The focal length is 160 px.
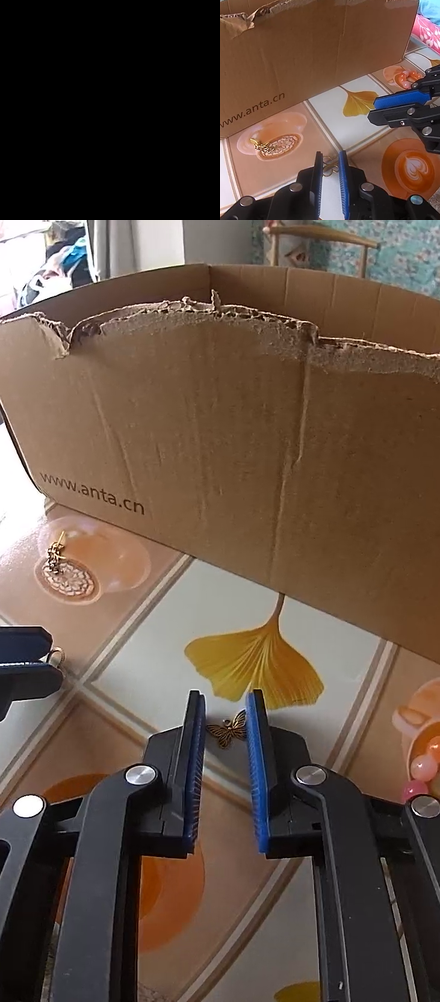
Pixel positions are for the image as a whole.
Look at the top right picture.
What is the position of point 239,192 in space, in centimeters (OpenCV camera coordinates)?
(-7.8, 6.9, 10.8)

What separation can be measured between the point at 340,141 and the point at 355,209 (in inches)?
3.22

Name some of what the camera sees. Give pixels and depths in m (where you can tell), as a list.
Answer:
- thin bronze chain (330, 167)
- large torn cardboard box (281, 58): 0.124 m

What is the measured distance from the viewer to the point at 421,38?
355 millimetres

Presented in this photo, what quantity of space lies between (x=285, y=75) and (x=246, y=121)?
0.203ft

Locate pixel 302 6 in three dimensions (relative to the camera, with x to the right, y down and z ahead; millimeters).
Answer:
(-20, -77, 99)

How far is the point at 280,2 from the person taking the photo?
0.292ft

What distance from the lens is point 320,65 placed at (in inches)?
6.09

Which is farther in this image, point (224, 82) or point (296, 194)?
point (224, 82)

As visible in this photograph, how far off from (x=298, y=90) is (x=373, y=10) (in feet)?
0.378

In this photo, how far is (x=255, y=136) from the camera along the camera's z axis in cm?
14.7

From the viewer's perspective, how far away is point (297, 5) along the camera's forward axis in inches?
3.81

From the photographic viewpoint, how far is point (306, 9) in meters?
0.103

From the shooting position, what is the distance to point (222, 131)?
13.3 centimetres

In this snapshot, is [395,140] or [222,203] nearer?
[222,203]

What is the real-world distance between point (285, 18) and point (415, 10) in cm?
18.4

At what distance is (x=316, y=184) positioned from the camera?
0.263ft

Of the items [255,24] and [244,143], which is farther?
[244,143]
